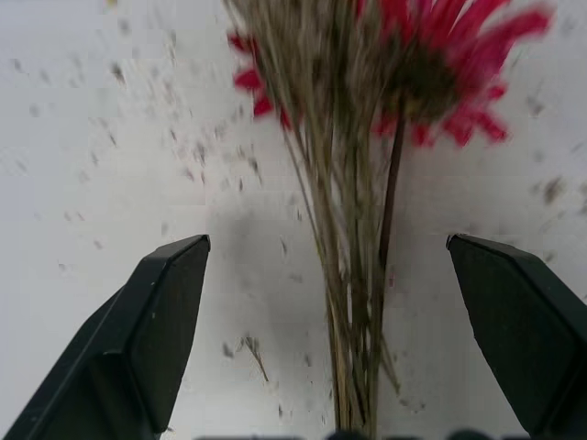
The stems at (353, 303) is at a depth of 108 mm.
Going straight from the point at (462, 293) to the stems at (353, 303) covers 30 mm.
Comparing how far the point at (390, 348) and the point at (226, 64) are from the camera, the farther is the point at (226, 64).
Along the camera's viewing axis, the point at (86, 71) is 136 mm out.
The Euclidean distance from the point at (86, 71) to the point at (355, 323) measures 135 mm.
The point at (390, 348) and the point at (408, 20) are 90 mm apart.
The point at (355, 323) has a depth from the camera of 107 mm.
From the lens, the point at (408, 20) is about 91 mm away.
